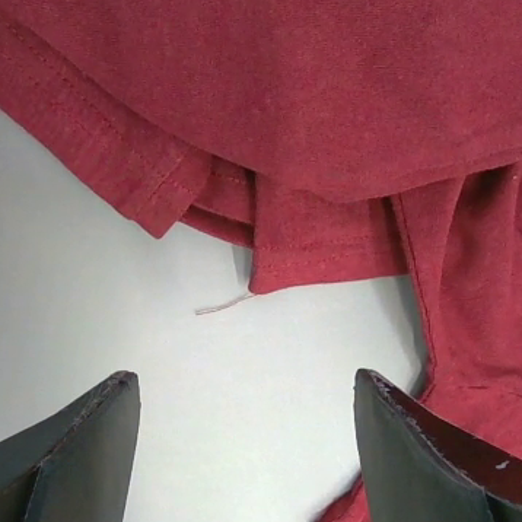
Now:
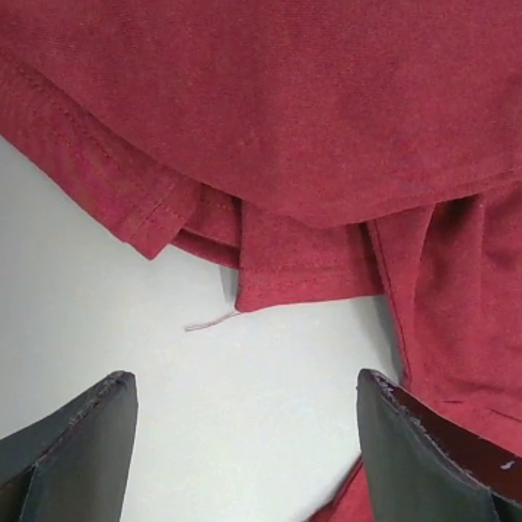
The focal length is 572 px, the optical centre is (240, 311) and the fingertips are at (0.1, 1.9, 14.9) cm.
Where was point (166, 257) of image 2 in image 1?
[174, 236]
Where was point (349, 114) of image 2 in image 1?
[373, 76]
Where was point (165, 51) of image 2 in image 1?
[171, 6]
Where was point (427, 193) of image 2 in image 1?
[457, 163]
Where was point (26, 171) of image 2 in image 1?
[25, 144]
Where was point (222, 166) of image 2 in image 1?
[234, 136]
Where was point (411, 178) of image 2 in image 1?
[440, 147]
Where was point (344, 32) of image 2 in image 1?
out of view
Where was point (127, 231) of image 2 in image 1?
[133, 207]
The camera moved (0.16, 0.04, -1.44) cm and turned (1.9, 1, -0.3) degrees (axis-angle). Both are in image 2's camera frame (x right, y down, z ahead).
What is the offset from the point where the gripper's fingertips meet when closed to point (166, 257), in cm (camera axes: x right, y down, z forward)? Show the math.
Match in image 1: (174, 236)
Lens distortion: small
With the camera's turn undone = (174, 236) rotated by (-1.9, -1, 0.3) degrees = (164, 255)
Shift in x = 164 - 166 = -2 px, too small to triangulate
Depth ~ 21.9 cm
Right of the camera = (x - centre x) * depth / focal length = (166 - 240) * 21.9 / 572 = -2.8 cm
Down from the camera = (y - centre y) * depth / focal length = (257 - 311) * 21.9 / 572 = -2.1 cm
Offset = (right, down, depth) - fingertips = (-2.8, -2.1, 21.9) - (0.1, 1.9, 14.9) = (-2.9, -4.0, 7.0) cm
If I closed now, would that point be between the fingertips? no
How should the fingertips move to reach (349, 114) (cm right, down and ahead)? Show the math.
Match in image 1: (373, 76)
Lens distortion: small
With the camera's turn undone = (373, 76) rotated by (-1.9, -1, 0.3) degrees = (362, 99)
Shift in y = 99 - 114 = -15 px
Pixels from centre = 99 - 311 = -212 px
Depth = (focal length * move down - pixels from centre * move ahead) / shift = (572 * 0.04 - (-212) * (-1.44)) / (-15) = (22.88 - 305.28) / (-15) = -282.4 / (-15) = 18.8 cm
Right of the camera = (x - centre x) * depth / focal length = (349 - 240) * 18.8 / 572 = 3.6 cm
Down from the camera = (y - centre y) * depth / focal length = (114 - 311) * 18.8 / 572 = -6.5 cm
Offset = (right, down, depth) - fingertips = (3.6, -6.5, 18.8) - (0.1, 1.9, 14.9) = (3.5, -8.4, 3.9) cm
If I closed now, would that point be between the fingertips? no
